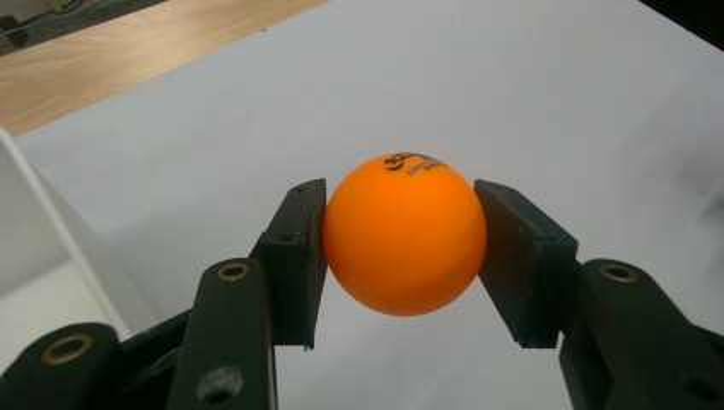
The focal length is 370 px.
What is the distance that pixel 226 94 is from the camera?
285 mm

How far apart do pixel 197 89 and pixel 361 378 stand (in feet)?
0.78

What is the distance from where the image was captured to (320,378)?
202mm

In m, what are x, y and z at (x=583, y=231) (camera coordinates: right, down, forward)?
(0.162, 0.019, 0.271)

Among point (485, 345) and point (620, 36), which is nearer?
point (485, 345)

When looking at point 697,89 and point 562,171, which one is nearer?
point 562,171

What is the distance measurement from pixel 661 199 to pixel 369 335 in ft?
0.87

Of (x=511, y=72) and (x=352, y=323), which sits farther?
(x=511, y=72)

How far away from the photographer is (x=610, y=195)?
0.955ft

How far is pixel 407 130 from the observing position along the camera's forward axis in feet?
0.96

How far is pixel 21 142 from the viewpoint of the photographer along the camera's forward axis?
0.25 meters

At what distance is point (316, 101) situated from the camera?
0.961 feet

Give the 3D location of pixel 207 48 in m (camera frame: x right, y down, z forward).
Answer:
(-0.140, -0.141, 0.333)

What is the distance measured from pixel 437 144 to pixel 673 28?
0.35 meters

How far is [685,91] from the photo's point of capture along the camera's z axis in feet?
1.20

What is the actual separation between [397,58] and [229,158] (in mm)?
172

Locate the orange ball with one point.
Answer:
(405, 233)

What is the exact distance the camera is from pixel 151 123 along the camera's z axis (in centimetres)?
26.5
